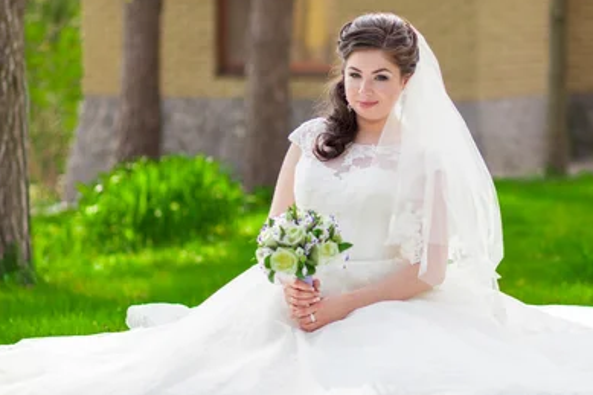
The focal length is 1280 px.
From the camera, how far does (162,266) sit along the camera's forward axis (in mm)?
9689

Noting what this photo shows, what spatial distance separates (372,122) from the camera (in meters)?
5.68

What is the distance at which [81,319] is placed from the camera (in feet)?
23.7

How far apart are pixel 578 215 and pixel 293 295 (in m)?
6.91

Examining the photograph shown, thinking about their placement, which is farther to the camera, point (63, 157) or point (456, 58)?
point (63, 157)

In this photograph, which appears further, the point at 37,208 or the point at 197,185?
the point at 37,208

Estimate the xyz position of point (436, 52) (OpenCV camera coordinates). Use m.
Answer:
(1.85, -1.91, 16.81)

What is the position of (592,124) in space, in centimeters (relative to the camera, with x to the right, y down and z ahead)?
(437, -108, 1873)

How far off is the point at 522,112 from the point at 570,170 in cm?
104

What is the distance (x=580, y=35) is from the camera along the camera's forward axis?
18.6 meters

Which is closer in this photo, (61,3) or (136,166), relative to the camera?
(136,166)

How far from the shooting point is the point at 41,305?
781 centimetres

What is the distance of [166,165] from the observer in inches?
447

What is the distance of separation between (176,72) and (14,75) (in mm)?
8857

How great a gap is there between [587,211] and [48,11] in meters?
15.9

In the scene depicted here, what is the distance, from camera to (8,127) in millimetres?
8433

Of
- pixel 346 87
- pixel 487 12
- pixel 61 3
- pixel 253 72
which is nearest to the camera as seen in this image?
pixel 346 87

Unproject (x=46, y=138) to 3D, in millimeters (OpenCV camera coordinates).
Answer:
(-4915, -1170, 25261)

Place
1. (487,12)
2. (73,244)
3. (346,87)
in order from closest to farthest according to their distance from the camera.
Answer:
(346,87) → (73,244) → (487,12)

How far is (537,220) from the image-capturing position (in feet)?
37.5

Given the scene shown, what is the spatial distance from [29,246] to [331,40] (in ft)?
29.5

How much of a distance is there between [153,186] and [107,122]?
21.4ft

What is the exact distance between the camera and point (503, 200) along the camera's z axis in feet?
41.6
